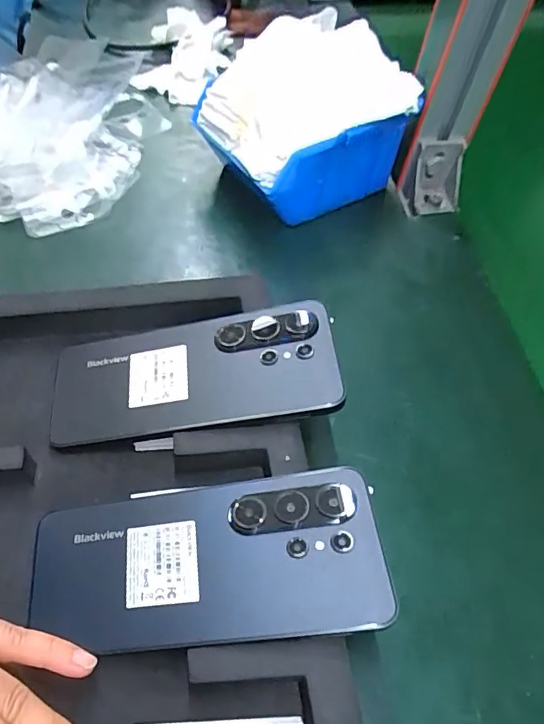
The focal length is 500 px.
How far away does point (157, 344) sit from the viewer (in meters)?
0.311

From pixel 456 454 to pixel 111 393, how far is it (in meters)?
0.208

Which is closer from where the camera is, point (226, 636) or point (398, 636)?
point (226, 636)

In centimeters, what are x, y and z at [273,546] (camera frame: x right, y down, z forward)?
(0.0, 8.7, 22.4)

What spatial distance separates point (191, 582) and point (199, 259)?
0.277 m

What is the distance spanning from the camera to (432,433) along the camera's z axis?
328 millimetres

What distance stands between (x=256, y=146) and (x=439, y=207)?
155 mm

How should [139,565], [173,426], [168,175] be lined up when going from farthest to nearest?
[168,175]
[173,426]
[139,565]

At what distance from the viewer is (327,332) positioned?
0.306 m

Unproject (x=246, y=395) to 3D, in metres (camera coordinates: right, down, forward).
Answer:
(-0.016, 0.022, 0.282)

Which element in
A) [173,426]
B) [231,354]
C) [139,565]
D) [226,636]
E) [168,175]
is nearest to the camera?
[226,636]

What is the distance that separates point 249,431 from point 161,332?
0.297 ft

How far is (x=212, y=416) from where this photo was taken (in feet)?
0.904

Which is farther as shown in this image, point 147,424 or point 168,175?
point 168,175

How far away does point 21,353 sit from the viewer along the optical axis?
32.5cm

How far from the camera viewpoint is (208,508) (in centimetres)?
23.6

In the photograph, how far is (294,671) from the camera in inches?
7.72

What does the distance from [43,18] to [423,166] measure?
58.9 cm

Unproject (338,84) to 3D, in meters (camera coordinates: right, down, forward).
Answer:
(0.040, -0.193, 0.440)

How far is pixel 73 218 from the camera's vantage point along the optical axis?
443mm

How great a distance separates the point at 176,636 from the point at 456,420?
0.217 metres

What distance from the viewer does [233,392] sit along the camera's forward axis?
284 mm

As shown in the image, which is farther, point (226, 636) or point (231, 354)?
point (231, 354)
